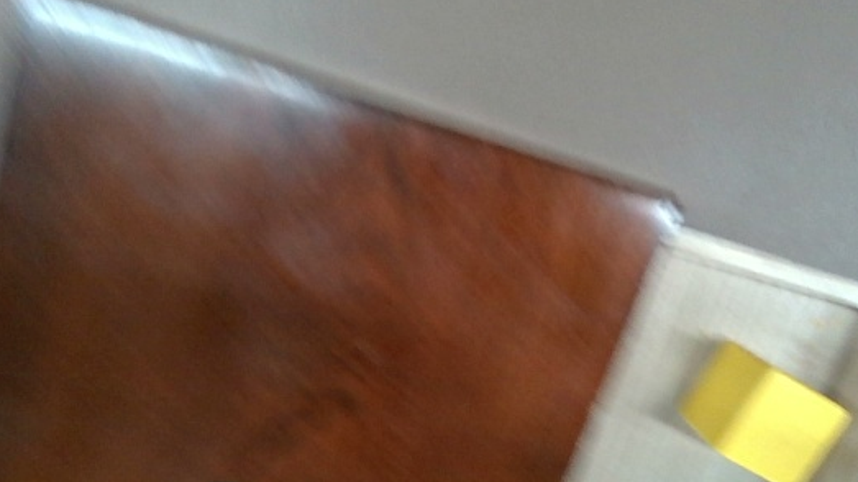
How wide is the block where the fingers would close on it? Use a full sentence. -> The breadth of the block is about 0.049 metres.
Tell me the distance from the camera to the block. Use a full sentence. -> The distance between the camera and the block comes out to 0.305 metres.
